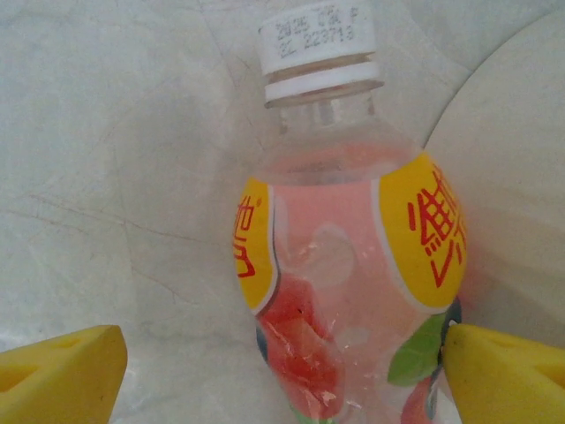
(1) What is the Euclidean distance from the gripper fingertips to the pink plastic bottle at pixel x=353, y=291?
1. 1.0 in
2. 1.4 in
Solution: 1.
